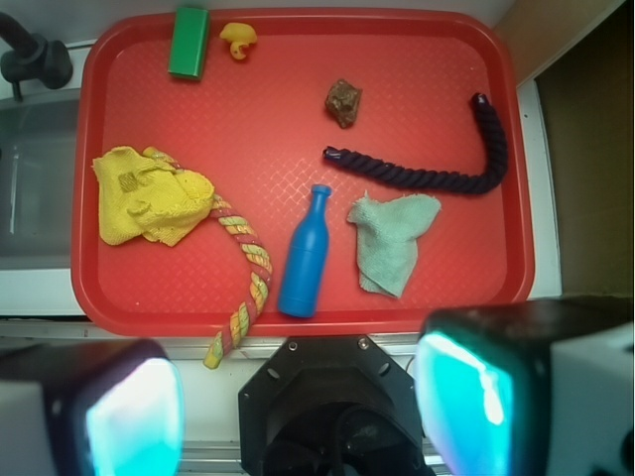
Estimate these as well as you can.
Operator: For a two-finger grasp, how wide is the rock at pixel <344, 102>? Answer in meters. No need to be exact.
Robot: Roughly 0.03 m.
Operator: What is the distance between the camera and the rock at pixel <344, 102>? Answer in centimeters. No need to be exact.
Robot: Roughly 30 cm.
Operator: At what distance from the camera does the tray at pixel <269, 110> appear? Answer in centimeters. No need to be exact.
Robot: Roughly 31 cm.
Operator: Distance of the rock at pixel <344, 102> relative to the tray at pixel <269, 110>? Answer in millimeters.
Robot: Roughly 72 mm.
